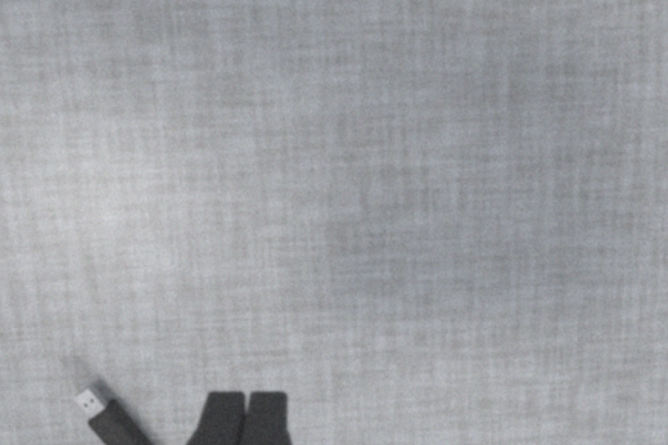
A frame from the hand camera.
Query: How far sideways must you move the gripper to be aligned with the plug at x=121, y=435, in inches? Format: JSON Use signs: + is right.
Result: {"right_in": -2.6}
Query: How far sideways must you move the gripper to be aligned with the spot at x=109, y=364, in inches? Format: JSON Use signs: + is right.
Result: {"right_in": -2.9}
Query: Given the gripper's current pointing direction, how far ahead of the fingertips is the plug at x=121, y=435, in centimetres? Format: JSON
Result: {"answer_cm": 9.6}
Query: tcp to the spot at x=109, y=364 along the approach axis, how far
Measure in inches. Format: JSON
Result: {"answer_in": 4.3}
